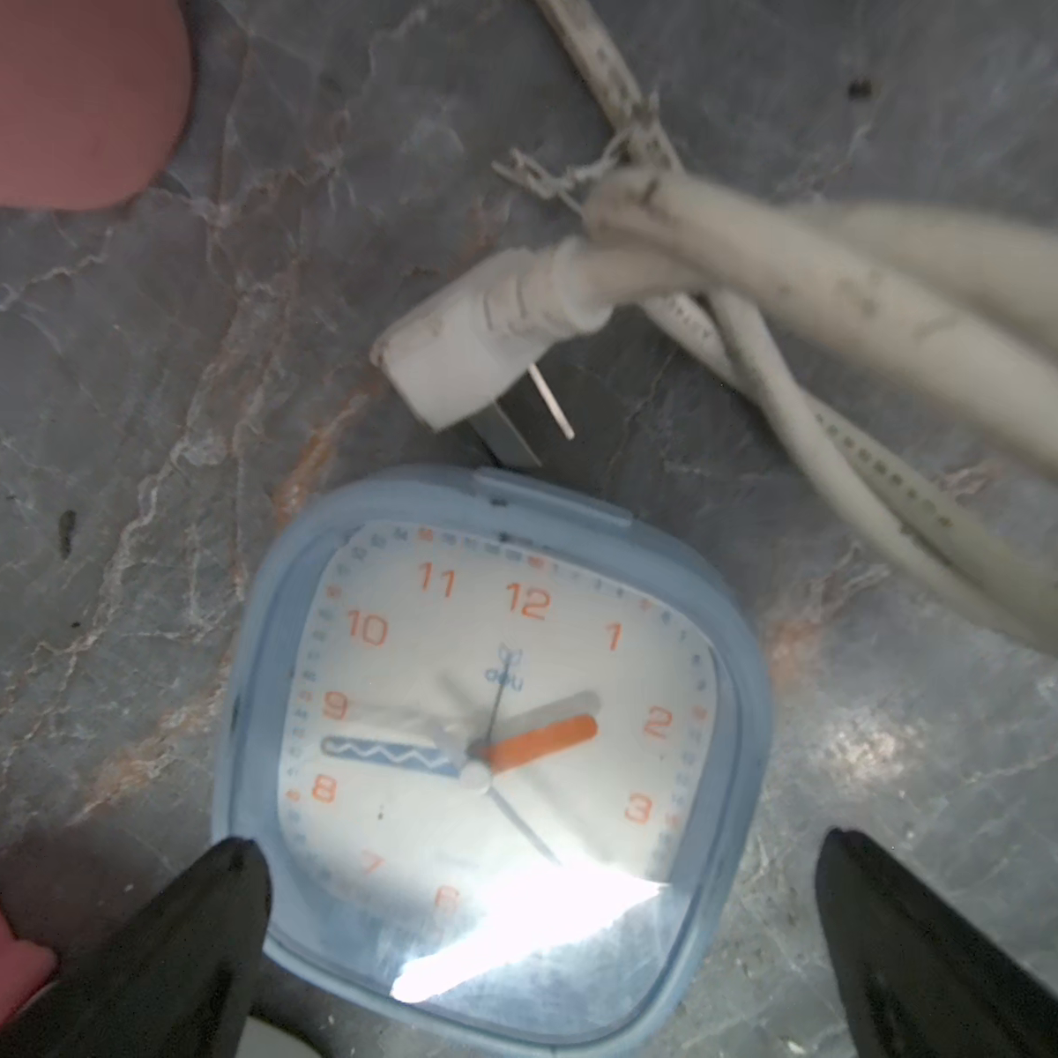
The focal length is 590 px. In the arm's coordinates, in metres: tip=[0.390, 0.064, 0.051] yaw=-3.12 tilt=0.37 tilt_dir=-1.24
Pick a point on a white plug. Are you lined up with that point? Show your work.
White plug: at (457, 350)
Spot straight below the gripper: (553, 822)
Error right in the image ≈ -0.014 m
Error up in the image ≈ 0.075 m
Image right, in the arm's axes = (cos(yaw), sin(yaw)) = (cos(-3.12), sin(-3.12)) = (-1.000, -0.022)
Image up, in the arm's axes = (-sin(yaw), cos(yaw)) = (0.022, -1.000)
Move = error right × image right + error up × image up = -0.014 × (-1.000, -0.022) + 0.075 × (0.022, -1.000) = (0.016, -0.075) m
Target = tip + move = (0.390, 0.064) + (0.016, -0.075) = (0.406, -0.011) m
Length of the move = √(0.016² + (-0.075)²) = 0.077 m
Lined up (within 0.02 m)? 0.077 ≥ 0.02, so no
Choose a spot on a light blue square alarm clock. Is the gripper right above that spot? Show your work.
Light blue square alarm clock: at (498, 733)
Spot straight below the gripper: (553, 822)
Error right in the image ≈ -0.011 m
Error up in the image ≈ 0.014 m
Image right, in the arm's axes = (cos(yaw), sin(yaw)) = (cos(-3.12), sin(-3.12)) = (-1.000, -0.022)
Image up, in the arm's axes = (-sin(yaw), cos(yaw)) = (0.022, -1.000)
Move = error right × image right + error up × image up = -0.011 × (-1.000, -0.022) + 0.014 × (0.022, -1.000) = (0.011, -0.014) m
Target = tip + move = (0.390, 0.064) + (0.011, -0.014) = (0.401, 0.050) m
Length of the move = √(0.011² + (-0.014)²) = 0.018 m
Lined up (within 0.02 m)? 0.018 < 0.02, so yes
